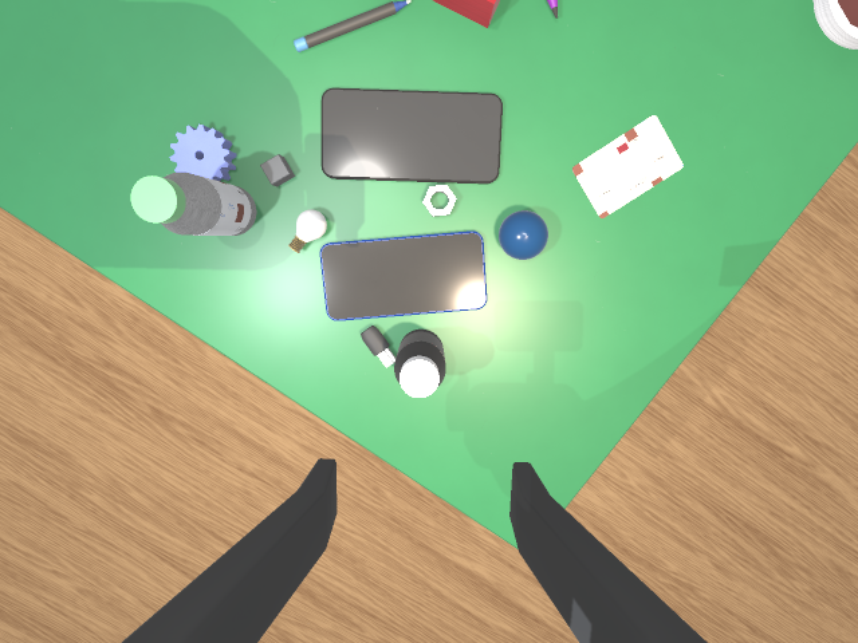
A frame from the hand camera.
(1) What two moves in the plane perpendicular to the gripper's axis would put the TCP in line with the bottle at 193,205 in mm?
Solution: left 162 mm; up 72 mm
(2) Horizontal and vertical move so the jaws point at the nut in mm?
Solution: right 17 mm; up 81 mm
(3) Which way should the end effector shift to line up with the bulb, left or right?
Solution: left
(4) my fingertips and the phone at 410,135, less than 660 mm apart?
Solution: yes
(5) Sideways move to line up with the ball, please. [mm]
Solution: right 80 mm
(6) Relative to my fingertips, how far to the side is the plug in mm?
Solution: left 45 mm
